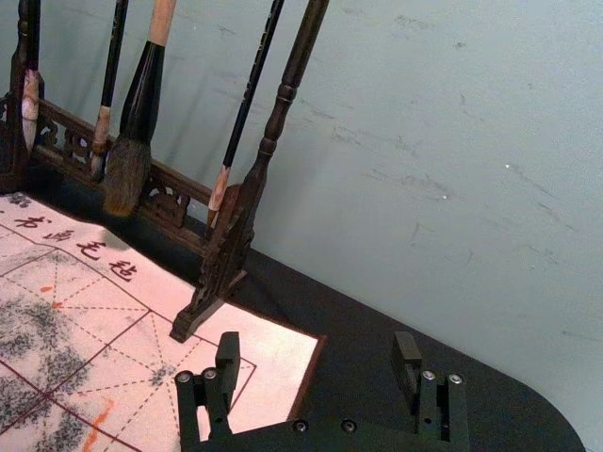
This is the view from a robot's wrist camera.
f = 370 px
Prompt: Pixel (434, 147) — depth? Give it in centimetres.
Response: About 36.4 cm

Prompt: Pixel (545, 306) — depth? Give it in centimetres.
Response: About 37.9 cm

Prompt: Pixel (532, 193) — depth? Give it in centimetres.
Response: About 35.2 cm

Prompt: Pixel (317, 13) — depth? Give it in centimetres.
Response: About 23.1 cm

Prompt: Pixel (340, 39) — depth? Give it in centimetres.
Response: About 36.1 cm

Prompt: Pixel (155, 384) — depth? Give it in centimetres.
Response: About 25.4 cm

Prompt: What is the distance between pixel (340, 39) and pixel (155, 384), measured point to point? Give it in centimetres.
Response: About 34.1 cm

